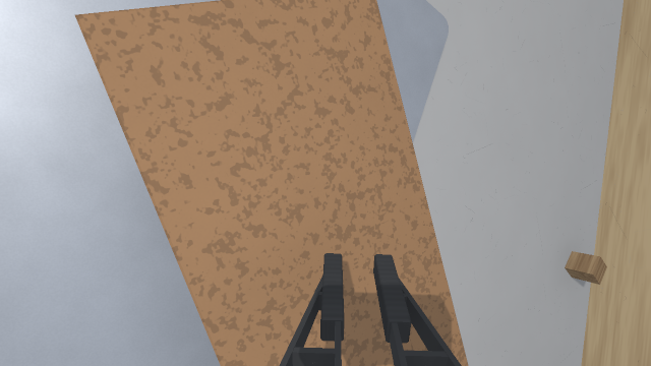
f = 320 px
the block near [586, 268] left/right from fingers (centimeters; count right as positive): 23.2
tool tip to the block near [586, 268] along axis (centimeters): 16.1
